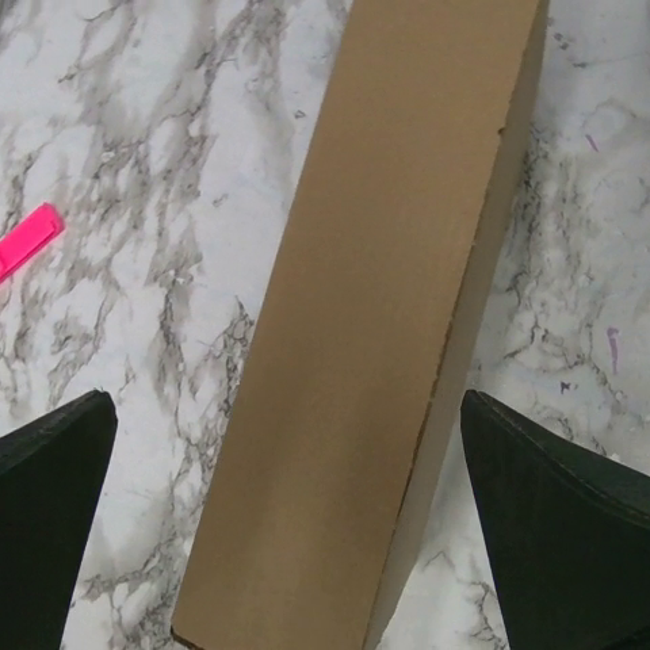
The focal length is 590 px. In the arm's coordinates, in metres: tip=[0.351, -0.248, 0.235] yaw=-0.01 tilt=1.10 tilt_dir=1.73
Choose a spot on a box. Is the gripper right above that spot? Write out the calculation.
Box: pixel (306, 545)
Spot straight below the gripper: (319, 413)
Error right in the image ≈ -0.005 m
Error up in the image ≈ -0.038 m
Image right, in the arm's axes = (cos(yaw), sin(yaw)) = (cos(-0.01), sin(-0.01)) = (1.000, -0.010)
Image up, in the arm's axes = (-sin(yaw), cos(yaw)) = (0.010, 1.000)
Move = error right × image right + error up × image up = -0.005 × (1.000, -0.010) + (-0.038) × (0.010, 1.000) = (-0.005, -0.038) m
Target = tip + move = (0.351, -0.248) + (-0.005, -0.038) = (0.346, -0.286) m
Length of the move = √((-0.005)² + (-0.038)²) = 0.038 m
Lined up (within 0.02 m)? 0.038 ≥ 0.02, so no
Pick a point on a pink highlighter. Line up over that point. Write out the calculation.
Pink highlighter: pixel (3, 256)
Spot straight below the gripper: (319, 413)
Error right in the image ≈ -0.298 m
Error up in the image ≈ 0.133 m
Image right, in the arm's axes = (cos(yaw), sin(yaw)) = (cos(-0.01), sin(-0.01)) = (1.000, -0.010)
Image up, in the arm's axes = (-sin(yaw), cos(yaw)) = (0.010, 1.000)
Move = error right × image right + error up × image up = -0.298 × (1.000, -0.010) + 0.133 × (0.010, 1.000) = (-0.297, 0.136) m
Target = tip + move = (0.351, -0.248) + (-0.297, 0.136) = (0.054, -0.112) m
Length of the move = √((-0.297)² + 0.136²) = 0.327 m
Already lined up (within 0.02 m)? 0.327 ≥ 0.02, so no
